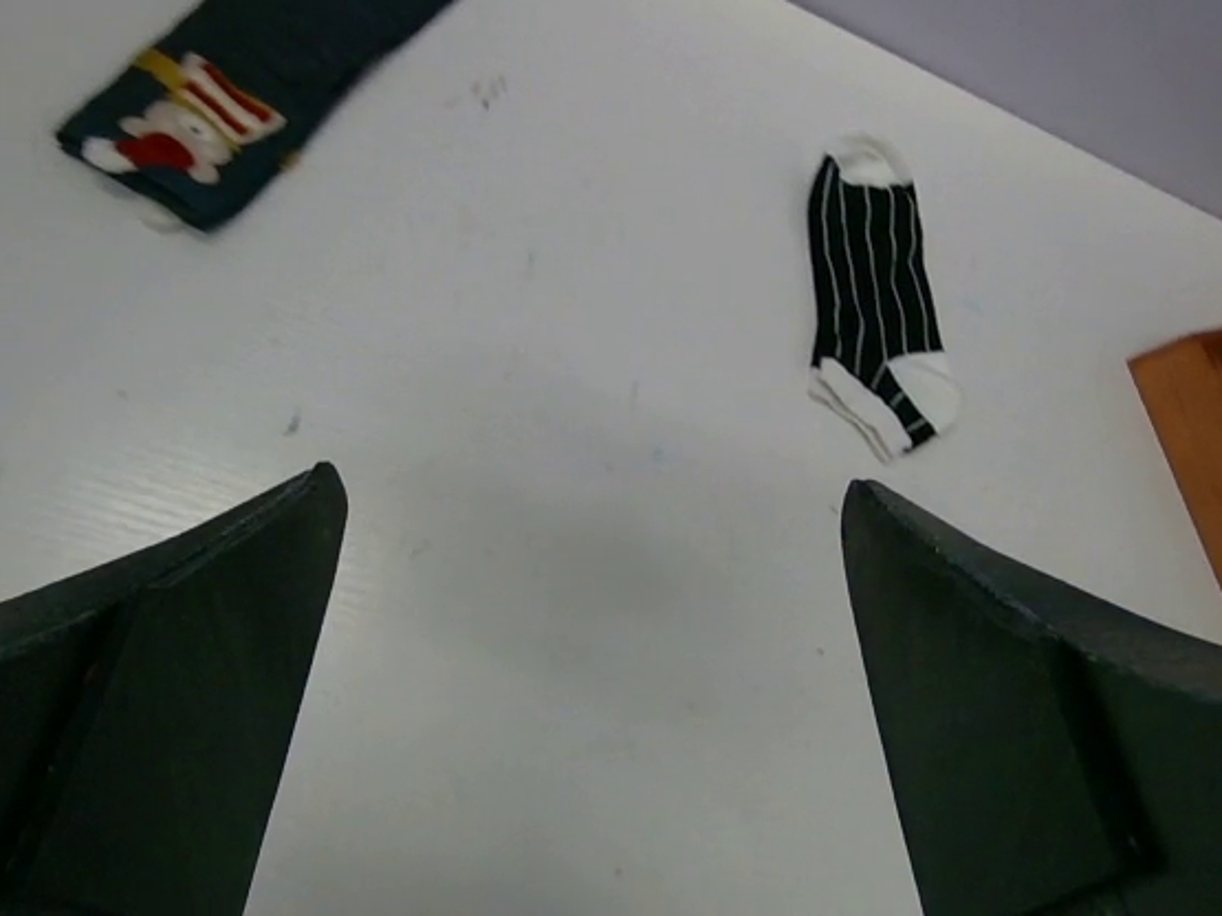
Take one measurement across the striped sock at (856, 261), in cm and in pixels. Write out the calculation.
Real span ≈ 18.9 cm
Edges: (832, 150), (898, 454)
Apparent span = sqrt((898 - 832)^2 + (454 - 150)^2) = 311 px
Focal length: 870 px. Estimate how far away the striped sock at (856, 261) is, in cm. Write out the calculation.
Distance = focal length * real span / apparent span = 870 * 18.9 / 311 = 52.9 cm
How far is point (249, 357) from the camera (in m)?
0.387
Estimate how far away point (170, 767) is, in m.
0.094
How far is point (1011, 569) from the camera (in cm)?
10.2
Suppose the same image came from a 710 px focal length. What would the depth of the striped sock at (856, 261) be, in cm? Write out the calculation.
Distance = focal length * real span / apparent span = 710 * 18.9 / 311 = 43.1 cm
